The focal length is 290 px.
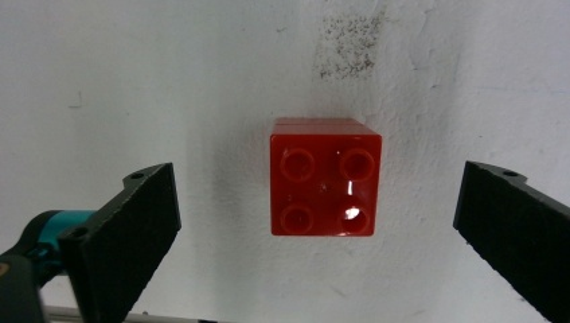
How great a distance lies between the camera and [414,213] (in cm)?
12.9

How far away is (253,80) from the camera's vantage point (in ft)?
0.375

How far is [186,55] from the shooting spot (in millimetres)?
112

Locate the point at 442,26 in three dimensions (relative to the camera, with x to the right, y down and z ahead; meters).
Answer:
(0.059, -0.050, 0.108)

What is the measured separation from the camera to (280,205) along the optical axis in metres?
0.083

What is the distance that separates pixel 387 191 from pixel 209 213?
7.9cm

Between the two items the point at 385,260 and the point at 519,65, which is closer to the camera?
the point at 519,65

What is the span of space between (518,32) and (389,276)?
0.370 ft

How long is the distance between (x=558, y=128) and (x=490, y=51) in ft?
0.145

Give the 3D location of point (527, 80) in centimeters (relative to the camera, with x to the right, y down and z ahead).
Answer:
(9.5, -3.2, 11.3)

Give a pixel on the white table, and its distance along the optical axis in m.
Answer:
[136,81], 0.115 m

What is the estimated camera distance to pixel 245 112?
4.64 inches

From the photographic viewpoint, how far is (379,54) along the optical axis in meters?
0.111

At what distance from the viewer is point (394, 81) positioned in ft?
0.373

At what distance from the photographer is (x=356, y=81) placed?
0.114 meters

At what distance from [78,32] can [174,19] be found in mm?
38

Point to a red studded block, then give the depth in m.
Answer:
(326,179), 0.081 m
